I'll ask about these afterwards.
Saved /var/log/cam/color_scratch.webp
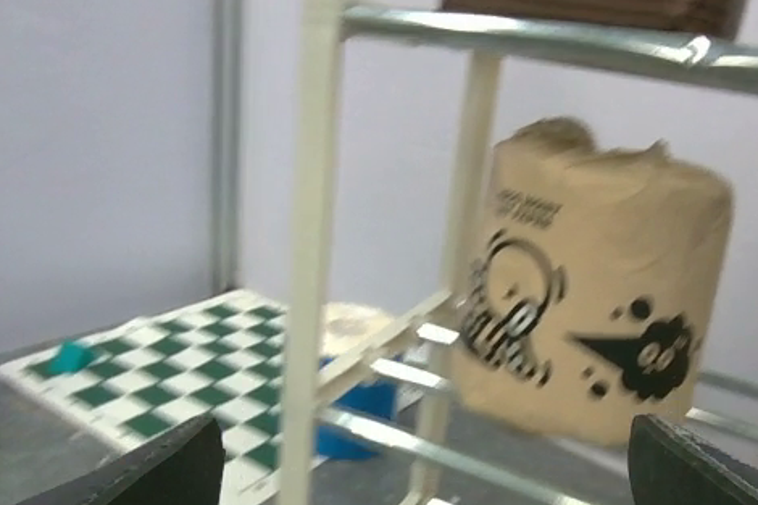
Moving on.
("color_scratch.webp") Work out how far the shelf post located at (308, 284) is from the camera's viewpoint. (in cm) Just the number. 28.6
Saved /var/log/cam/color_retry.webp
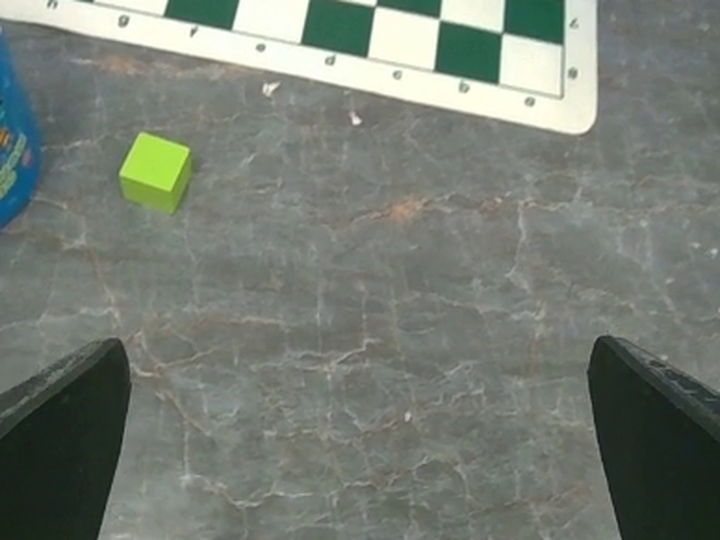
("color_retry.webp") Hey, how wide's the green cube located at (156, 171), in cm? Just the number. 3.0
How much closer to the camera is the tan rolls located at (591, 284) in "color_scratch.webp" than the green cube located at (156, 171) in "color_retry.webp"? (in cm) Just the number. 9.7
